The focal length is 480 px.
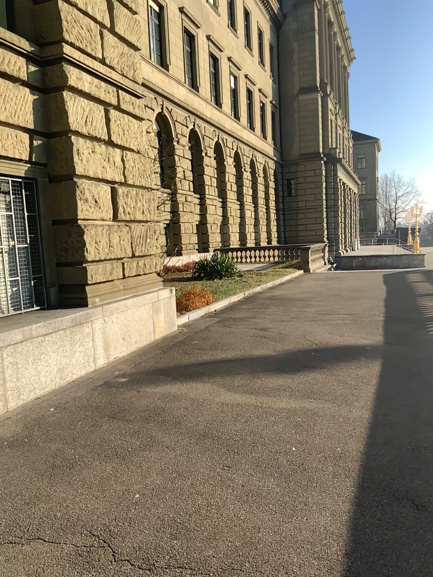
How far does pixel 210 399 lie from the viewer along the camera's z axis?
4.37m

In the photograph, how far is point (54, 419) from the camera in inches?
156

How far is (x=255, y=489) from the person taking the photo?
2887 mm

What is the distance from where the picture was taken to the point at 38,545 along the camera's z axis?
2.40 m

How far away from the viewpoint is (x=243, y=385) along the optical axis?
15.4 feet

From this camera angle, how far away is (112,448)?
3428mm

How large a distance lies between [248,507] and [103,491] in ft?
2.86

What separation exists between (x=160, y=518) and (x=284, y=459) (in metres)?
1.00

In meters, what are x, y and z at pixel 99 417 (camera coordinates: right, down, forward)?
(-0.97, 1.13, 4.00)

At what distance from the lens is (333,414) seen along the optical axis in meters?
3.99

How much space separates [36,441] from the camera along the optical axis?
356 cm

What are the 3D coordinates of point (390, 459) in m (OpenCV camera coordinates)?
(1.18, 1.20, 3.24)

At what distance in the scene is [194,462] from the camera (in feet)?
10.6

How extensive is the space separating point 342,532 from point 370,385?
2.36 meters

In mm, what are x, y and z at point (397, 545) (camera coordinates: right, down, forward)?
(898, 1304, 2373)
